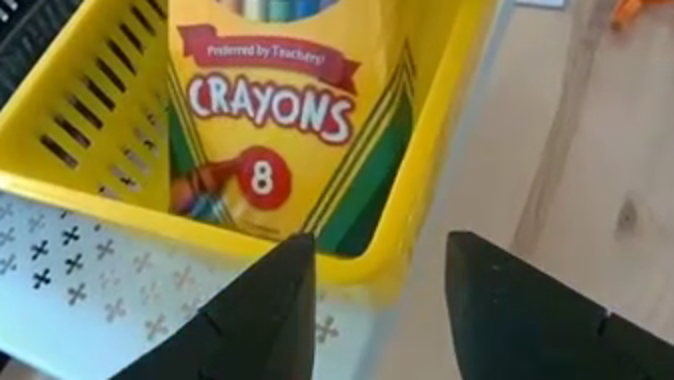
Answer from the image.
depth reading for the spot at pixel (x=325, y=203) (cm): 16.7
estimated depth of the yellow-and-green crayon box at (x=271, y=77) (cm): 16.5
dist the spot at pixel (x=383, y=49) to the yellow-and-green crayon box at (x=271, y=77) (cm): 3.0
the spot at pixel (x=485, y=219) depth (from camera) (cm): 33.3
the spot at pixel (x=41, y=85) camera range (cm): 17.1
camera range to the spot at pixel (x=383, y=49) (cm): 15.7
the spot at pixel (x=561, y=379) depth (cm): 6.9
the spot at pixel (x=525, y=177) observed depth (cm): 33.9
